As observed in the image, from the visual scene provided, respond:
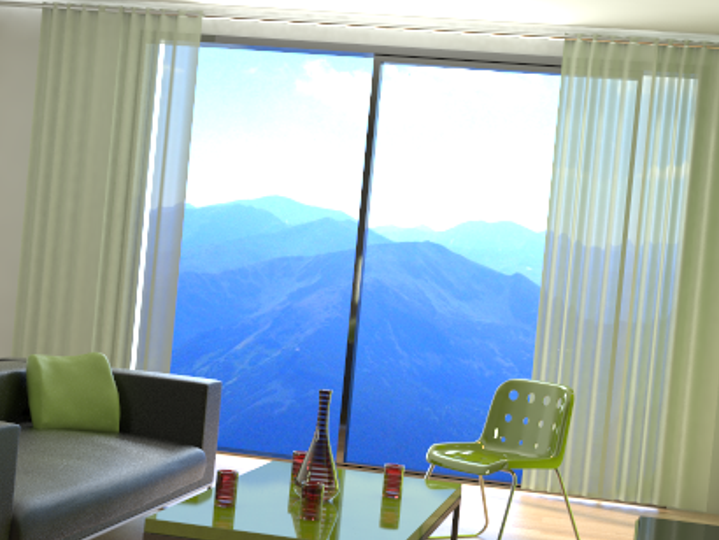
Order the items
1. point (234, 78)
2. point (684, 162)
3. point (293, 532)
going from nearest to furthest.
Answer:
1. point (293, 532)
2. point (684, 162)
3. point (234, 78)

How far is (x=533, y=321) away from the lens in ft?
49.5

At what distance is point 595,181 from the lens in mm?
8716

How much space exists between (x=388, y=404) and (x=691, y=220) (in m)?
7.02

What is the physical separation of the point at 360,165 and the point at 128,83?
20.4 ft

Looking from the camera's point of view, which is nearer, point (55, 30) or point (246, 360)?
point (55, 30)

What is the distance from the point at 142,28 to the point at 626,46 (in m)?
2.83

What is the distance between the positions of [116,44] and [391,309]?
6528 millimetres

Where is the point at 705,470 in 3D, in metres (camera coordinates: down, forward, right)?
(1.10, 8.57, 1.90)

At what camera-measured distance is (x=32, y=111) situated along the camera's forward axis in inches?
373

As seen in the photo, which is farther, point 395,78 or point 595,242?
point 395,78

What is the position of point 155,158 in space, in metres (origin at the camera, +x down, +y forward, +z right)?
(-0.66, 9.19, -1.21)

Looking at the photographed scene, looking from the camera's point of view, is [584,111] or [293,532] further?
[584,111]

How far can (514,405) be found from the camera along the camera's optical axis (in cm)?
704

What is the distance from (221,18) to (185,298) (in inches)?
247

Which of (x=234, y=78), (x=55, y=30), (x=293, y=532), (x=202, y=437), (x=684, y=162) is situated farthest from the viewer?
(x=234, y=78)

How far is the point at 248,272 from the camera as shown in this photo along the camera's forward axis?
15234mm

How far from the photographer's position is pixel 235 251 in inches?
598

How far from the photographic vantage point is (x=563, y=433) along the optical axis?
674 centimetres

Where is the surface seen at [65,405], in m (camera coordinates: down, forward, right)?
(0.59, 6.66, -1.27)

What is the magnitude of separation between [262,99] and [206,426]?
8691mm

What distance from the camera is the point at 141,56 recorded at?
30.3ft

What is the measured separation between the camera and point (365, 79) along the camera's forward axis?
15284 millimetres
